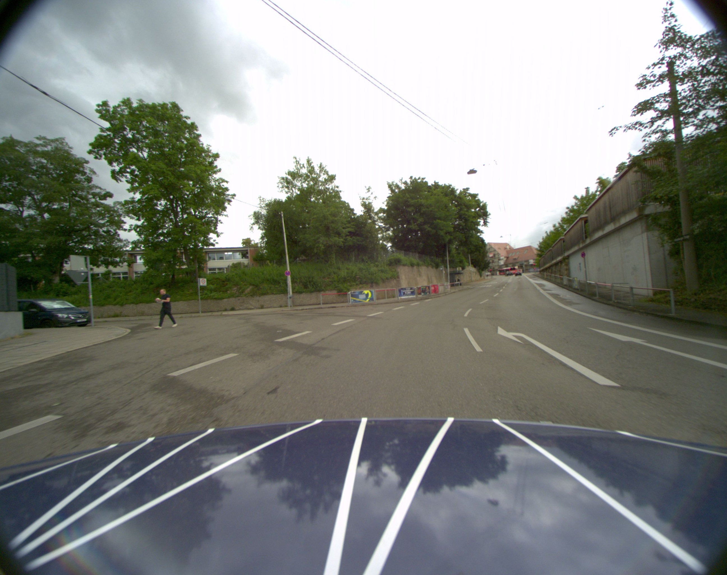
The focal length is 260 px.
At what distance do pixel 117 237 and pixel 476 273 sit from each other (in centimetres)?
7897

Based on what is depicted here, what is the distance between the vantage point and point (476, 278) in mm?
75111

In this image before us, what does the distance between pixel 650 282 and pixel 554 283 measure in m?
22.9

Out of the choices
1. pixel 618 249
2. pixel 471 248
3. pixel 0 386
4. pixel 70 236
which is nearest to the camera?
pixel 0 386

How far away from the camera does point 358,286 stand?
23.6 meters

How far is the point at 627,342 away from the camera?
717 centimetres

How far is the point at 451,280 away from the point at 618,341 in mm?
38733

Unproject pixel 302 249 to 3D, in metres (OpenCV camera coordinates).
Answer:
(-6.92, -4.50, 28.36)

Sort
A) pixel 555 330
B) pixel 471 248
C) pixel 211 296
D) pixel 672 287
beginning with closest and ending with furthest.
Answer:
pixel 555 330, pixel 672 287, pixel 211 296, pixel 471 248

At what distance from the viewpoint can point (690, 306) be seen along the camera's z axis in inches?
387

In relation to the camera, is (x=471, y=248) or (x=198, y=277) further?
(x=471, y=248)

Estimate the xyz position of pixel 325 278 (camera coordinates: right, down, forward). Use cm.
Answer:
(-376, -112, 2453)

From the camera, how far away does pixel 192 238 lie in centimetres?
2337

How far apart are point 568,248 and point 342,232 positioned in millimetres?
27986

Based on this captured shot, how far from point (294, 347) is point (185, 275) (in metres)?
26.2

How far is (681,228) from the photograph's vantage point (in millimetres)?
10278

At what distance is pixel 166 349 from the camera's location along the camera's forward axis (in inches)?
300

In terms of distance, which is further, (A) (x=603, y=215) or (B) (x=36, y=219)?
(B) (x=36, y=219)

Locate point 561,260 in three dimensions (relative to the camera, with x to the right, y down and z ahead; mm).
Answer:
(27626, -4185, 35941)

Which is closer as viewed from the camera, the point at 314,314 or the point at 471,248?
the point at 314,314

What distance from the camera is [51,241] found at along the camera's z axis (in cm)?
2357

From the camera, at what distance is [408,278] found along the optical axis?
2915 centimetres

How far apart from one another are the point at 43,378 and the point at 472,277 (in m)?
71.8
